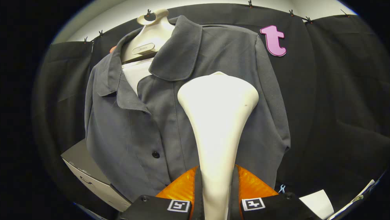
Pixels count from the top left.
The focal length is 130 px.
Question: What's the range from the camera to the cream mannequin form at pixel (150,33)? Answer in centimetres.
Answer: 22.6

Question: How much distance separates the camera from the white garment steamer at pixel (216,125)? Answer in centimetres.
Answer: 12.2

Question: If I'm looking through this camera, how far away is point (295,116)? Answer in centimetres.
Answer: 70.2

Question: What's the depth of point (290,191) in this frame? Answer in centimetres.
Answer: 84.0

